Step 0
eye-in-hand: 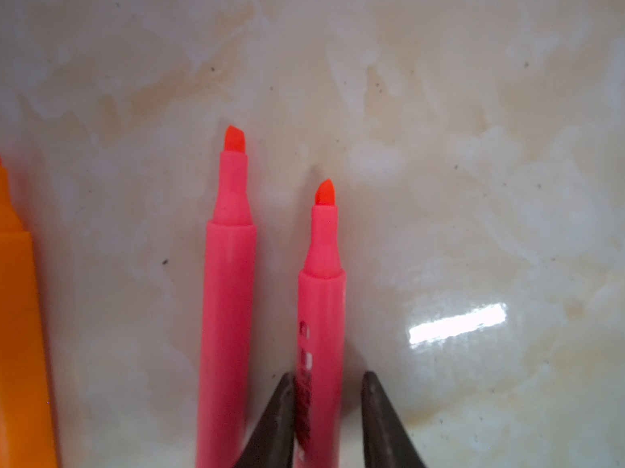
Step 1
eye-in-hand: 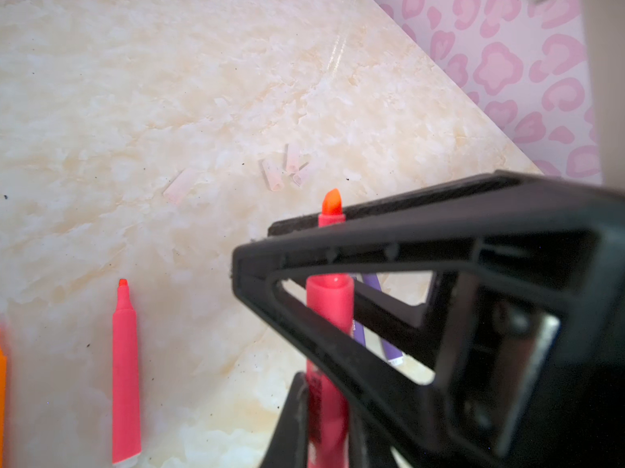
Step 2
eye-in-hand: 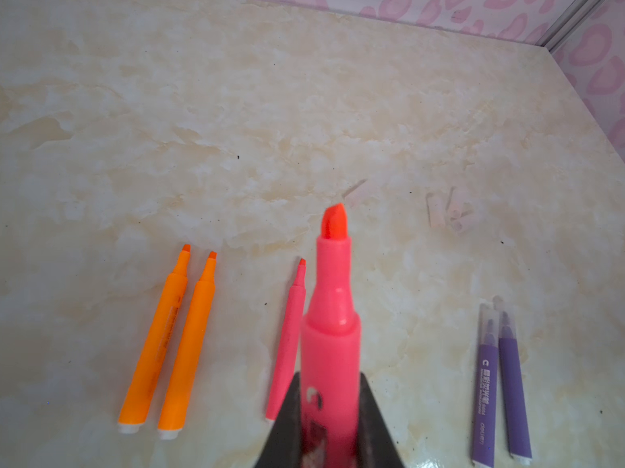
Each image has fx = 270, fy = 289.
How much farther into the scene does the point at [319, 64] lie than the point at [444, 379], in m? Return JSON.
{"result_m": 0.122}

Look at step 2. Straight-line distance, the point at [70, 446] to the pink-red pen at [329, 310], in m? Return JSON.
{"result_m": 0.222}

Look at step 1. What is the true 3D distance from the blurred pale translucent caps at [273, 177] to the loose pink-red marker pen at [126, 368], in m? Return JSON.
{"result_m": 0.212}

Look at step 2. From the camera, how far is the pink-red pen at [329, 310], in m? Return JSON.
{"result_m": 0.062}

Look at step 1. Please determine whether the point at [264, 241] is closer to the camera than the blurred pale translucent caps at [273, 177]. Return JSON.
{"result": true}

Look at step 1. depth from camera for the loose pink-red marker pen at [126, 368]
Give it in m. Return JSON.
{"result_m": 0.205}

